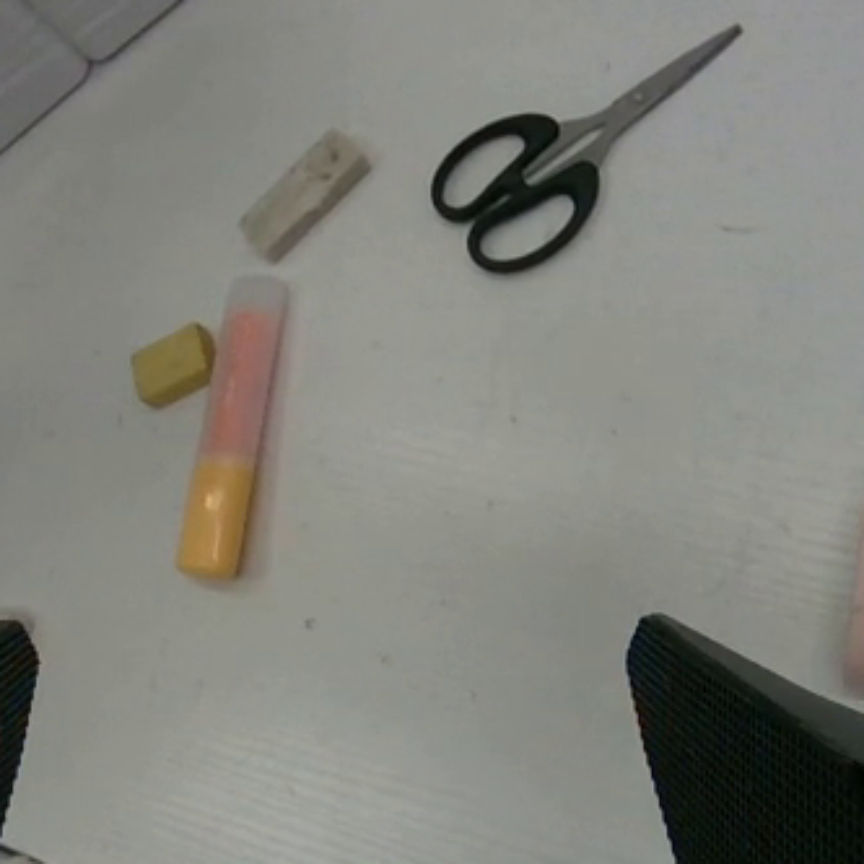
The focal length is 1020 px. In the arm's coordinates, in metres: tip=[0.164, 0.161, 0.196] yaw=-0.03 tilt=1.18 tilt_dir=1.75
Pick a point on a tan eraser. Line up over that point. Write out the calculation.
Tan eraser: pixel (169, 364)
Spot straight below the gripper: (608, 701)
Gap right in the picture ≈ -0.159 m
Gap up in the picture ≈ 0.132 m
Picture right, in the arm's axes = (cos(yaw), sin(yaw)) = (cos(-0.03), sin(-0.03)) = (1.000, -0.030)
Picture up, in the arm's axes = (-sin(yaw), cos(yaw)) = (0.030, 1.000)
Move = gap right × picture right + gap up × picture up = -0.159 × (1.000, -0.030) + 0.132 × (0.030, 1.000) = (-0.155, 0.137) m
Target = tip + move = (0.164, 0.161) + (-0.155, 0.137) = (0.009, 0.298) m
Distance to move = √((-0.155)² + 0.137²) = 0.207 m
Already lined up (within 0.02 m)? 0.207 ≥ 0.02, so no
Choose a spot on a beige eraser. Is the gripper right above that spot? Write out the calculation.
Beige eraser: pixel (307, 190)
Spot straight below the gripper: (608, 701)
Gap right in the picture ≈ -0.101 m
Gap up in the picture ≈ 0.196 m
Picture right, in the arm's axes = (cos(yaw), sin(yaw)) = (cos(-0.03), sin(-0.03)) = (1.000, -0.030)
Picture up, in the arm's axes = (-sin(yaw), cos(yaw)) = (0.030, 1.000)
Move = gap right × picture right + gap up × picture up = -0.101 × (1.000, -0.030) + 0.196 × (0.030, 1.000) = (-0.095, 0.199) m
Target = tip + move = (0.164, 0.161) + (-0.095, 0.199) = (0.069, 0.360) m
Distance to move = √((-0.095)² + 0.199²) = 0.221 m
Lined up (within 0.02 m)? 0.221 ≥ 0.02, so no
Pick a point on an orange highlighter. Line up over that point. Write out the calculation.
Orange highlighter: pixel (229, 460)
Spot straight below the gripper: (608, 701)
Gap right in the picture ≈ -0.128 m
Gap up in the picture ≈ 0.088 m
Picture right, in the arm's axes = (cos(yaw), sin(yaw)) = (cos(-0.03), sin(-0.03)) = (1.000, -0.030)
Picture up, in the arm's axes = (-sin(yaw), cos(yaw)) = (0.030, 1.000)
Move = gap right × picture right + gap up × picture up = -0.128 × (1.000, -0.030) + 0.088 × (0.030, 1.000) = (-0.125, 0.092) m
Target = tip + move = (0.164, 0.161) + (-0.125, 0.092) = (0.039, 0.253) m
Distance to move = √((-0.125)² + 0.092²) = 0.155 m
Already lined up (within 0.02 m)? 0.155 ≥ 0.02, so no
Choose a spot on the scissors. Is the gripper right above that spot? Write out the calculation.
Scissors: pixel (553, 151)
Spot straight below the gripper: (608, 701)
Gap right in the picture ≈ -0.007 m
Gap up in the picture ≈ 0.191 m
Picture right, in the arm's axes = (cos(yaw), sin(yaw)) = (cos(-0.03), sin(-0.03)) = (1.000, -0.030)
Picture up, in the arm's axes = (-sin(yaw), cos(yaw)) = (0.030, 1.000)
Move = gap right × picture right + gap up × picture up = -0.007 × (1.000, -0.030) + 0.191 × (0.030, 1.000) = (-0.001, 0.191) m
Target = tip + move = (0.164, 0.161) + (-0.001, 0.191) = (0.163, 0.352) m
Distance to move = √((-0.001)² + 0.191²) = 0.191 m
Lined up (within 0.02 m)? 0.191 ≥ 0.02, so no
